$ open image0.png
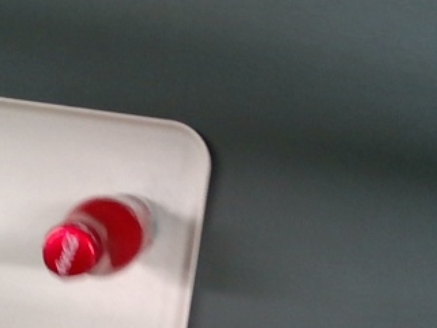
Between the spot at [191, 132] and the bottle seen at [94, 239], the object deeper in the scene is the spot at [191, 132].
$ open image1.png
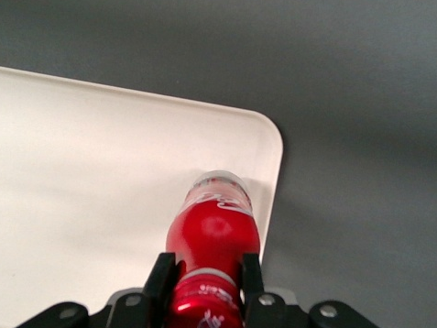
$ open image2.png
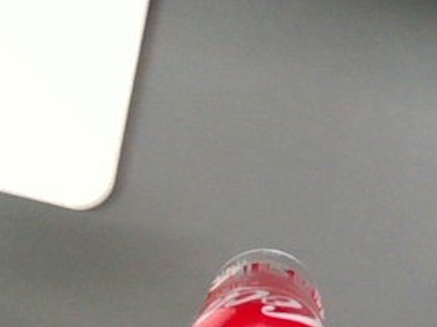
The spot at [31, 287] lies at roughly 60.1 cm from the camera.
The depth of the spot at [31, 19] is 56.9 cm.
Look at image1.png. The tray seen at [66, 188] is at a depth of 34.9 cm.
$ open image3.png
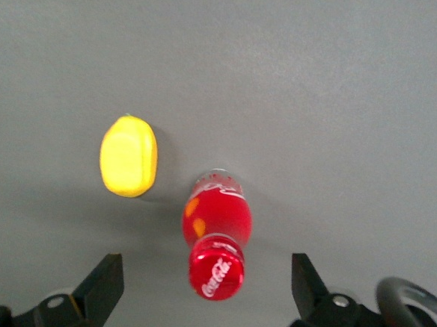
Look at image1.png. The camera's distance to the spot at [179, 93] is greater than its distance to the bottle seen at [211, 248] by 18.3 cm.
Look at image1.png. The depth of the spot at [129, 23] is 33.6 cm.
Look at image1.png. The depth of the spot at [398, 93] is 32.3 cm.
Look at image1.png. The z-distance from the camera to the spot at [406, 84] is 32.2 cm.
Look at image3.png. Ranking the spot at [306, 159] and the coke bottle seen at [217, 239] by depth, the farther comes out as the spot at [306, 159].
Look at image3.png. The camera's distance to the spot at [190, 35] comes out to 29.7 cm.
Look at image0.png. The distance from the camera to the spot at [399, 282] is 43.9 cm.
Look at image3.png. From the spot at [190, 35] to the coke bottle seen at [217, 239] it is 23.3 cm.
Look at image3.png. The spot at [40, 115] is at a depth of 30.2 cm.
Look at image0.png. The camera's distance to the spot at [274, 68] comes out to 44.1 cm.
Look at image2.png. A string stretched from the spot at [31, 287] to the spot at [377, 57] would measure 38.2 cm.
